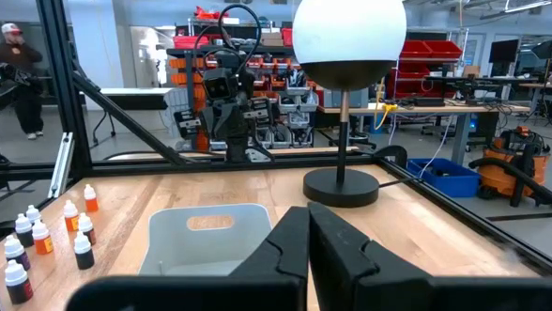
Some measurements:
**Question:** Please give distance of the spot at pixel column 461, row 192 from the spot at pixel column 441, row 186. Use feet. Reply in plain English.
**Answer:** The actual distance between the spot at pixel column 461, row 192 and the spot at pixel column 441, row 186 is close to 0.7 feet.

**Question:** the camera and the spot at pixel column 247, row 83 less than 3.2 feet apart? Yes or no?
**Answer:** yes

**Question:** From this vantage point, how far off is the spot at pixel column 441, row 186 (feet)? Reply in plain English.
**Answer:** The spot at pixel column 441, row 186 lies at roughly 7.8 feet from the camera.

